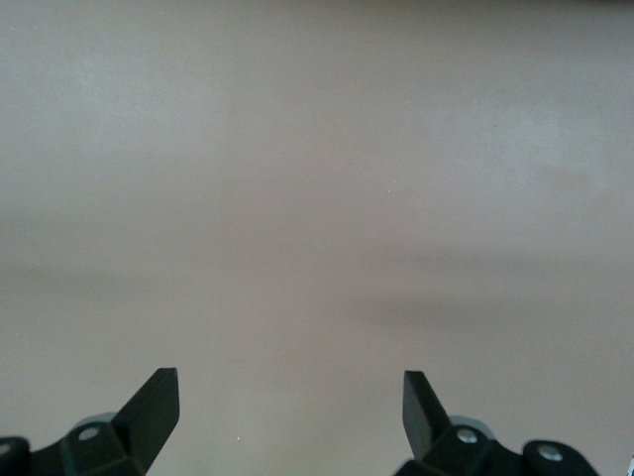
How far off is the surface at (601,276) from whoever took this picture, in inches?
~23.6 in
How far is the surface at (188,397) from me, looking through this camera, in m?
~0.610 m
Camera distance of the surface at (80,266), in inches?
~21.9 in
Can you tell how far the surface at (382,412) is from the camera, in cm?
~63.0 cm
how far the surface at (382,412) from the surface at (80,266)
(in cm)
~52.2 cm
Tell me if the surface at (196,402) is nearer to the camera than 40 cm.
no
